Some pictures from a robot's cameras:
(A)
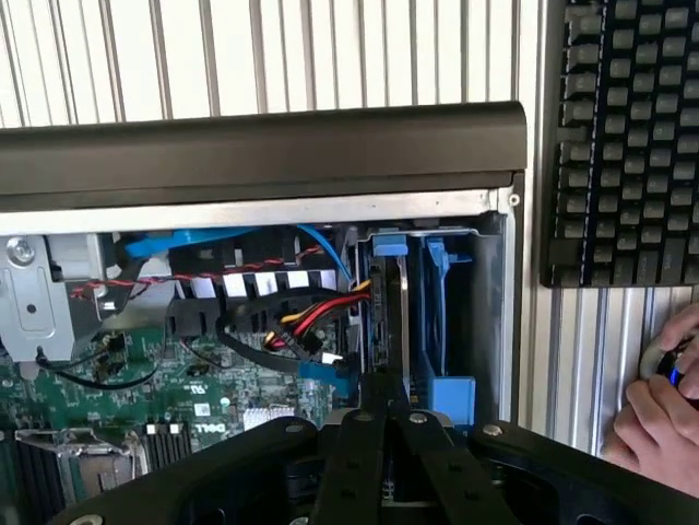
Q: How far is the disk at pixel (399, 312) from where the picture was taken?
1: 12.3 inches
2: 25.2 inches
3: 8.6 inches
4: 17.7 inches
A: 3
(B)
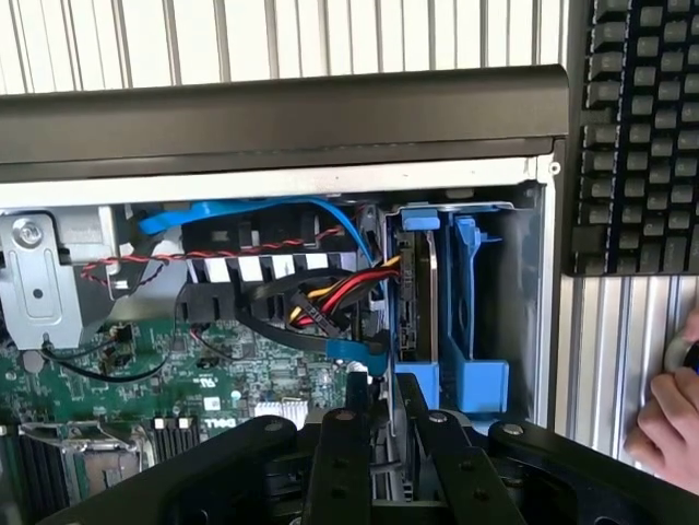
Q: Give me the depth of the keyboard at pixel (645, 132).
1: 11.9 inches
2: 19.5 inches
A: 1
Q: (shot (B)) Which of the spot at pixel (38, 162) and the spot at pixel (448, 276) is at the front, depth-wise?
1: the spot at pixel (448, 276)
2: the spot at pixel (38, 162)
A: 2
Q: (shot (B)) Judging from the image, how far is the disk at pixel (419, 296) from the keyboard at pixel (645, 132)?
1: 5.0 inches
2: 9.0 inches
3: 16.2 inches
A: 2
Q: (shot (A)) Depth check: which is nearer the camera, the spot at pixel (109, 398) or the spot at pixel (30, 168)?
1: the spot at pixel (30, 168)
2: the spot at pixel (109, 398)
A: 1
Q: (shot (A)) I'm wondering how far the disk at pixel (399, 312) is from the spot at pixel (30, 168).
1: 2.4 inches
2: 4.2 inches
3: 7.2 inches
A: 3
